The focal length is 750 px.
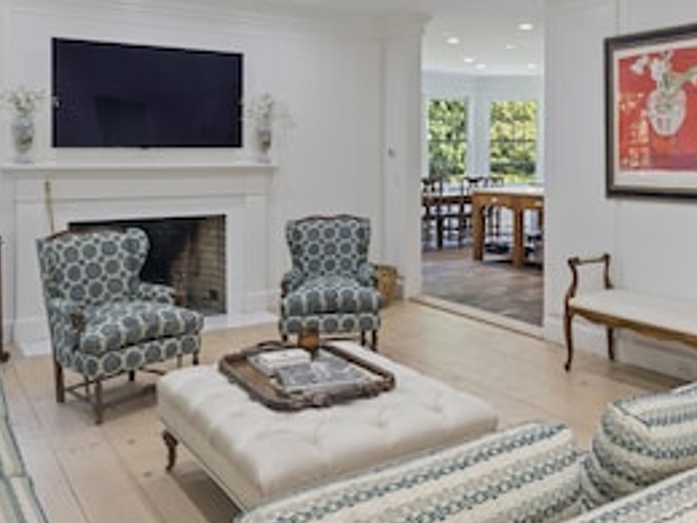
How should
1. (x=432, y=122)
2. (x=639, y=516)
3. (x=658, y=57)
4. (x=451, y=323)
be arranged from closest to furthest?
(x=639, y=516) < (x=658, y=57) < (x=451, y=323) < (x=432, y=122)

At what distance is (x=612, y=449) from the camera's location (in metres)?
1.59

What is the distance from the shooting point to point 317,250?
566cm

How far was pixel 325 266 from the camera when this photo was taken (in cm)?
566

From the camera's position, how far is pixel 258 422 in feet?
9.65

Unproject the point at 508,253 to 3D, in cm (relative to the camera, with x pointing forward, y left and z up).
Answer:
(969, -212, 12)

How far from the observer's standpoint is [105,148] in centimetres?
612

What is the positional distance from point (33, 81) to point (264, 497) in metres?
4.29

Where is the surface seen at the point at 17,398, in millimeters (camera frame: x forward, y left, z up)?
(4803, 1784, -708)

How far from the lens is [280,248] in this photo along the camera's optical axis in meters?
6.88

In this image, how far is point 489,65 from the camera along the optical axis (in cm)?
1185

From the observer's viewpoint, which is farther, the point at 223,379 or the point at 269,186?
the point at 269,186

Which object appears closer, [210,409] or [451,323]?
[210,409]

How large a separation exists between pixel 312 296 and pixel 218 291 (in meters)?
1.91

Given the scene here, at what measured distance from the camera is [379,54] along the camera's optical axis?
23.2 feet

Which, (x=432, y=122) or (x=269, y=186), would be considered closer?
(x=269, y=186)

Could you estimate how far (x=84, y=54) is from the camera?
590 centimetres

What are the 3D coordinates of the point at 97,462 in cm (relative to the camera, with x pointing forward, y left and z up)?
(380, 106, -85)

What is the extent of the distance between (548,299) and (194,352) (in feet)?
8.07

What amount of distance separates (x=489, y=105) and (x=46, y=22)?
29.6 feet

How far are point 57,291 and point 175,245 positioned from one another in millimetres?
2254

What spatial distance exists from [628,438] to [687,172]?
10.3 ft

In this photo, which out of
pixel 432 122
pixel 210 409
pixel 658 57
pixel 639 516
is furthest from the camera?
pixel 432 122
